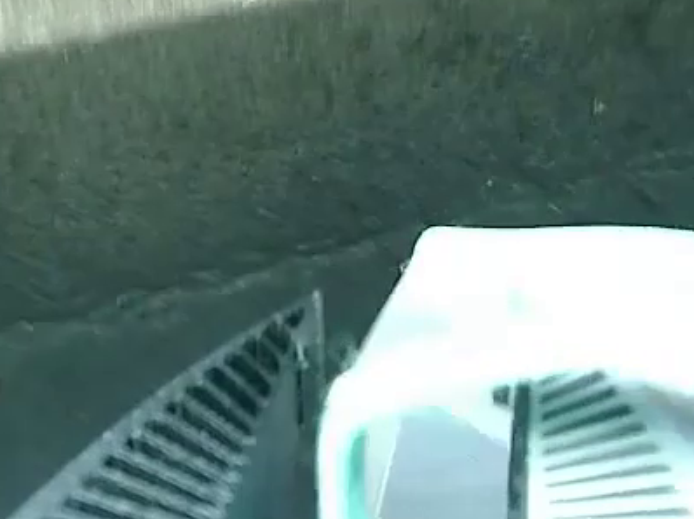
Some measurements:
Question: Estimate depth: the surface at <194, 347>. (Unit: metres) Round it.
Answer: 0.30 m

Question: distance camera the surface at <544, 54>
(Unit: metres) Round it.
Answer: 0.29 m

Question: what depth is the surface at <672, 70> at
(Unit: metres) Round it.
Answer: 0.28 m

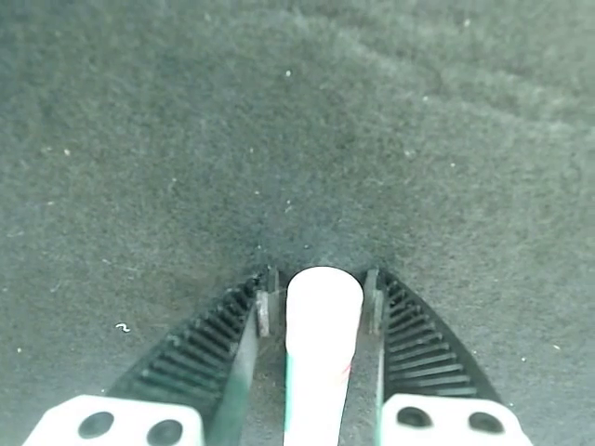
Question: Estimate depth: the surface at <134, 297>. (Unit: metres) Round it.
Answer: 0.15 m

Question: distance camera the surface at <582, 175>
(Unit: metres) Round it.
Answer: 0.11 m

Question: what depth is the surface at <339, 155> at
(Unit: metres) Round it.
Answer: 0.11 m

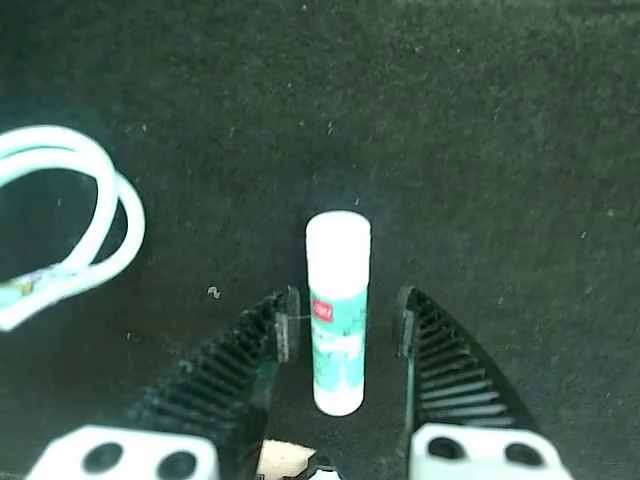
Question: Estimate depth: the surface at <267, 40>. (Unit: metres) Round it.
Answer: 0.14 m

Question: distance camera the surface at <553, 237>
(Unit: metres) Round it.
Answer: 0.17 m

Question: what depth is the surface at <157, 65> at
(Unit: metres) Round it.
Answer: 0.15 m

